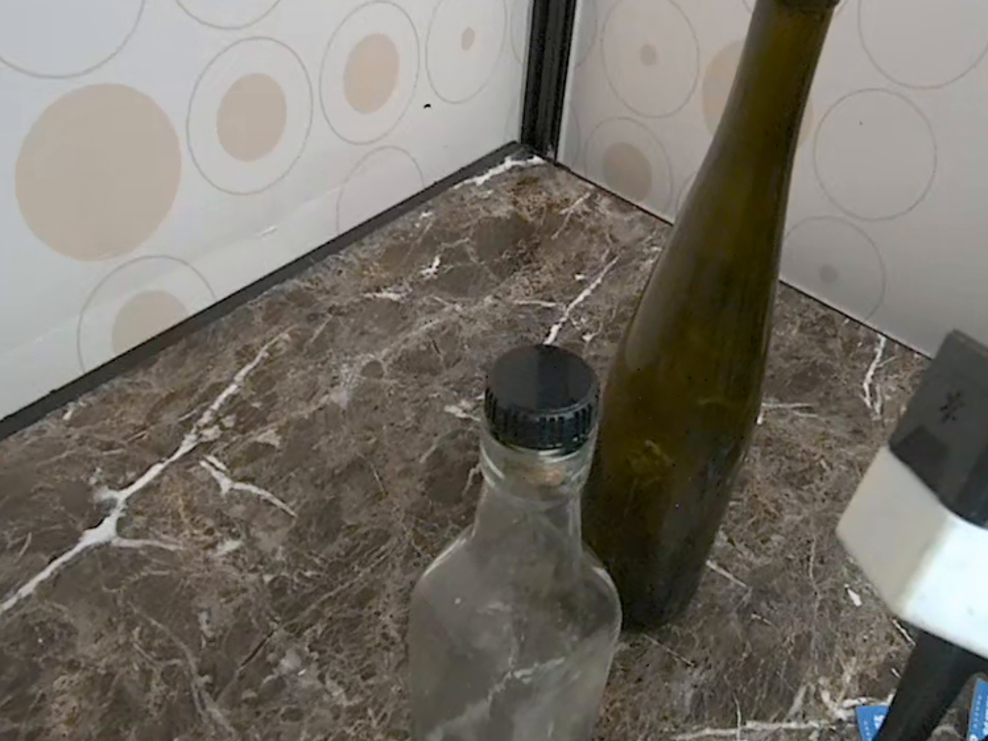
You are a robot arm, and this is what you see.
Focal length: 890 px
Measured across, the black cap at (541,384) comes to 3 cm.
Out of the bottle at (515,599) and the black cap at (541,384), closest to the camera is the black cap.
From the bottle at (515,599) to the black cap at (541,384) it is 7 cm.
